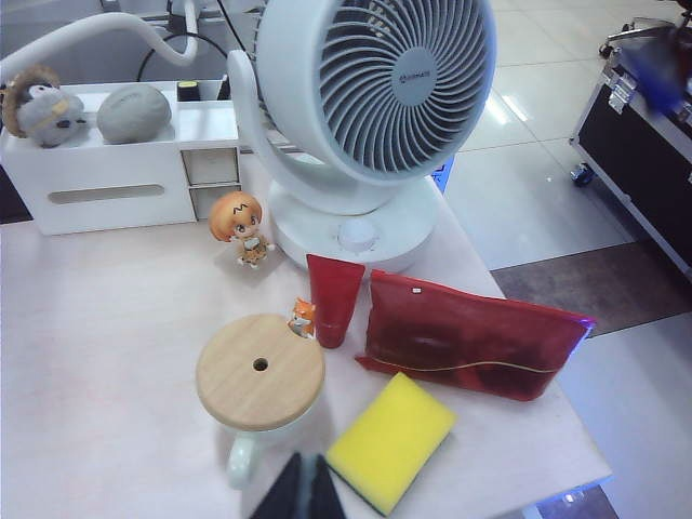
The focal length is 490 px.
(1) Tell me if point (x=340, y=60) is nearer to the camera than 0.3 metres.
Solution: No
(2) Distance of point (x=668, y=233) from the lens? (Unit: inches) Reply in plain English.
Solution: Point (x=668, y=233) lies at roughly 61.8 inches from the camera.
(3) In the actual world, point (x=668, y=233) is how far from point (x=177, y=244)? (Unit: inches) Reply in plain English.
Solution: The direct distance between point (x=668, y=233) and point (x=177, y=244) works out to 61.4 inches.
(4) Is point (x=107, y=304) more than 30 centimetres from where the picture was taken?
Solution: Yes
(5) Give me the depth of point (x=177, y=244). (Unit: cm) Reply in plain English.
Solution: Point (x=177, y=244) lies at roughly 58.8 centimetres from the camera.
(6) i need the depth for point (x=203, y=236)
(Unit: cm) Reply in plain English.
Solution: Point (x=203, y=236) sits 60.1 centimetres from the camera.
